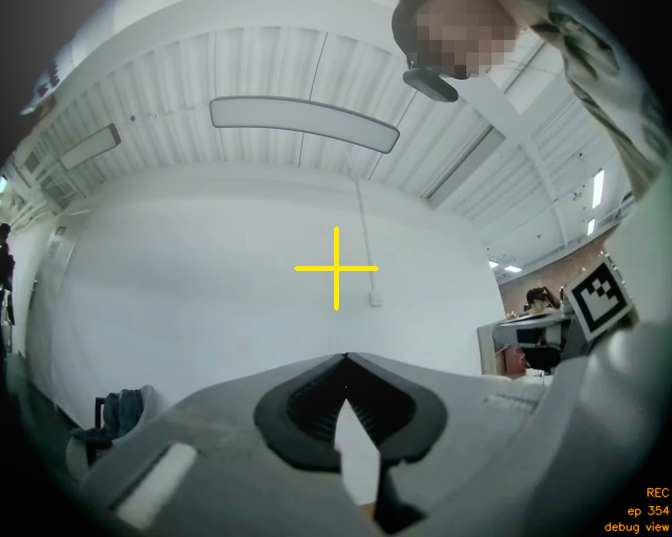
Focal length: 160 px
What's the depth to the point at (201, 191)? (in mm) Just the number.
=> 912
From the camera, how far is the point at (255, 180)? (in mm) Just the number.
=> 1087
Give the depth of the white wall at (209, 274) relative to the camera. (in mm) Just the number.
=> 747
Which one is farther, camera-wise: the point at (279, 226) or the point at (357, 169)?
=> point at (357, 169)
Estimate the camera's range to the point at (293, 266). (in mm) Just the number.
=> 914
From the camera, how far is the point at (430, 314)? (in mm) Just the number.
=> 1072
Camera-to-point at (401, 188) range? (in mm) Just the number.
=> 1570
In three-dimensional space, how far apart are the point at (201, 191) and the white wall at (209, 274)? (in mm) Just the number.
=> 741
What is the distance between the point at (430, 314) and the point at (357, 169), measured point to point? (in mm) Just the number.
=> 1429
